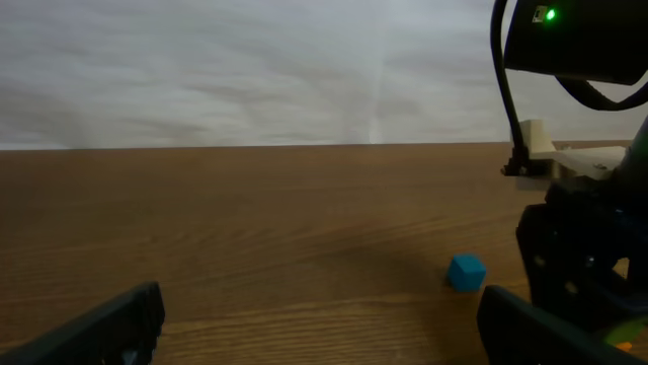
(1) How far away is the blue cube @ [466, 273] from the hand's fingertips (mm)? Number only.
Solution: 285
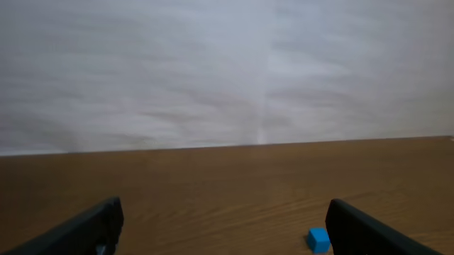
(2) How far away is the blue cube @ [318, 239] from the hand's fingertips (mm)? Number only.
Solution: 341
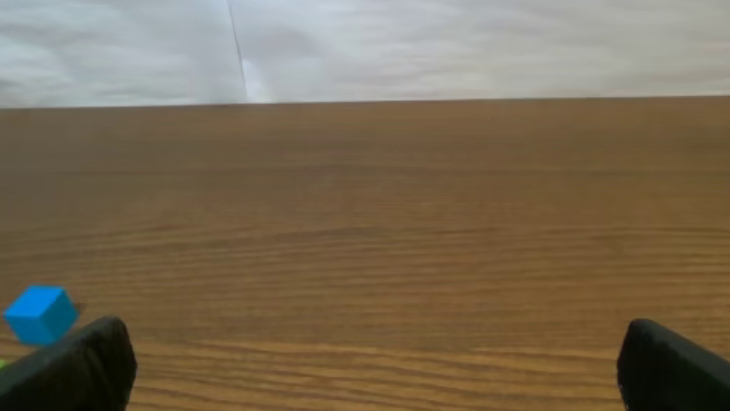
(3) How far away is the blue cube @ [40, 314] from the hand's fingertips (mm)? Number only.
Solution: 309
